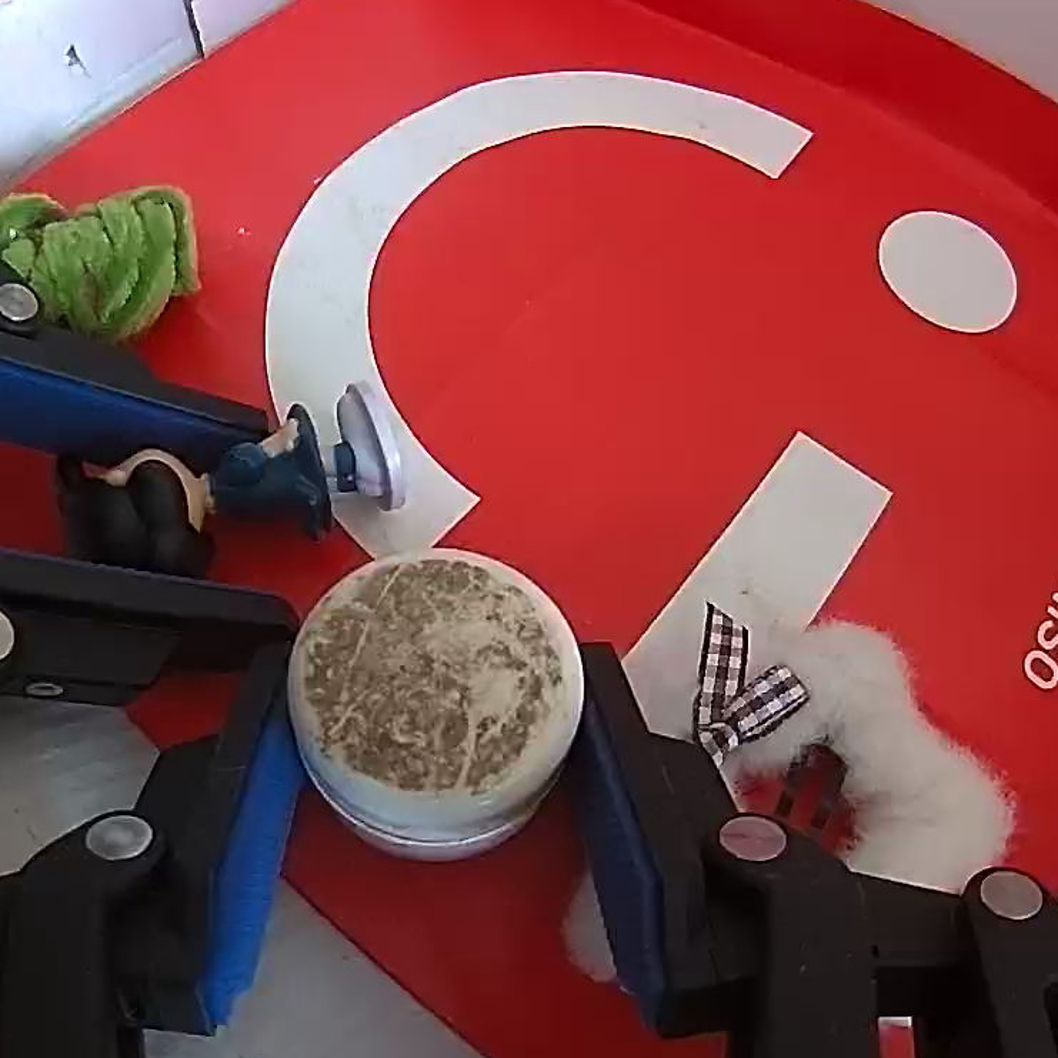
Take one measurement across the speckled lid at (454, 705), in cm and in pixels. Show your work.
Real span: about 3.3 cm
Opposite edges: (290, 705), (581, 705)
Span in pixels = 581 - 290 = 291 px
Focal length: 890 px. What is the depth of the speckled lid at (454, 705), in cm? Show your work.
Distance from the camera = focal length * real span / span in pixels = 890 * 3.3 / 291 = 10.1 cm
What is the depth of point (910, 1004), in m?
0.060
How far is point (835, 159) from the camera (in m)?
0.175
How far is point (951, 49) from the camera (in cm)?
15.4
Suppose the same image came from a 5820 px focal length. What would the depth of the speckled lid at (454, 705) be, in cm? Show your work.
Distance from the camera = focal length * real span / span in pixels = 5820 * 3.3 / 291 = 66.0 cm
